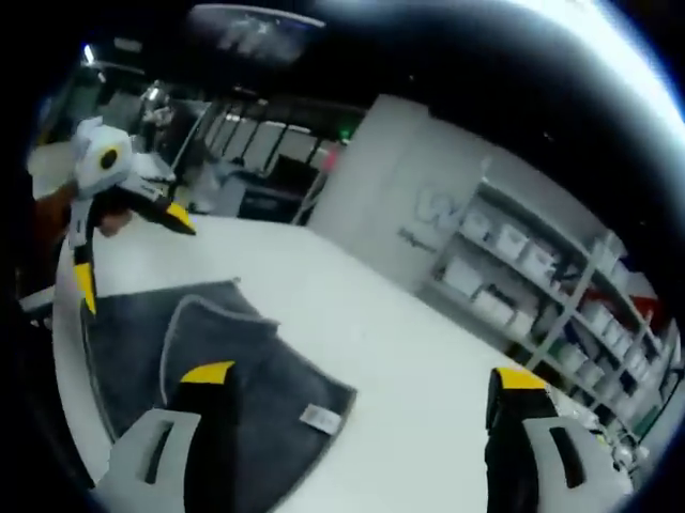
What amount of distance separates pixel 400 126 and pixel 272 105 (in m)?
3.302

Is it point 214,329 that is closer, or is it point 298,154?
point 214,329

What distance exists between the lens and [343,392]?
306 millimetres

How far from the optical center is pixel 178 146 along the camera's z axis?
0.443 metres

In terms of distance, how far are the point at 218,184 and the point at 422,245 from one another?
8.059 ft

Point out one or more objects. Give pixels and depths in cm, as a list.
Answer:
- plain white table (364, 321): 60.3 cm

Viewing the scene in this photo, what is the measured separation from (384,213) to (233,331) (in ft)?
8.527

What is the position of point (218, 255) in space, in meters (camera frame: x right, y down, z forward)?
(-0.360, -0.028, 0.515)

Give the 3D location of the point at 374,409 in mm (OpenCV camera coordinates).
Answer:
(28, 238, 324)

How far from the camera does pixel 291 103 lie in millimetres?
3657

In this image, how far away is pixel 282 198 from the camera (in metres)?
2.491

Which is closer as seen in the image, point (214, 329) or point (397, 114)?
point (214, 329)

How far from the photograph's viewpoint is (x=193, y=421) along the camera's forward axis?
0.160m

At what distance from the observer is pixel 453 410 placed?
38.8 cm

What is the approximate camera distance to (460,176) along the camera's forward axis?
238.9 cm

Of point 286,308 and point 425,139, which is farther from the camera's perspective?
point 425,139

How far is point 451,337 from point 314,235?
2.727 feet

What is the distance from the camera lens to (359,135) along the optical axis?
8.565 feet
